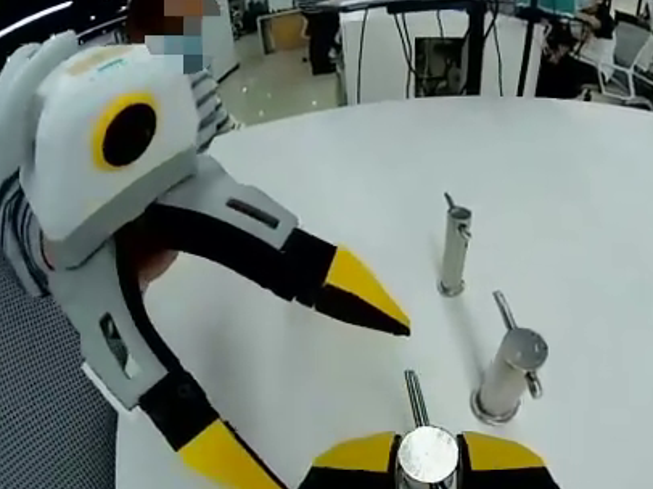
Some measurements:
more remote of point (287,13) and point (515,296)	Point (287,13)
estimated depth of point (166,312)	25.0 cm
Euclidean distance point (169,190) to point (287,13)	516.9 cm
camera proximity point (422,24) vs point (565,106)	Point (565,106)
farther one between point (246,319) and point (169,190)	Point (246,319)
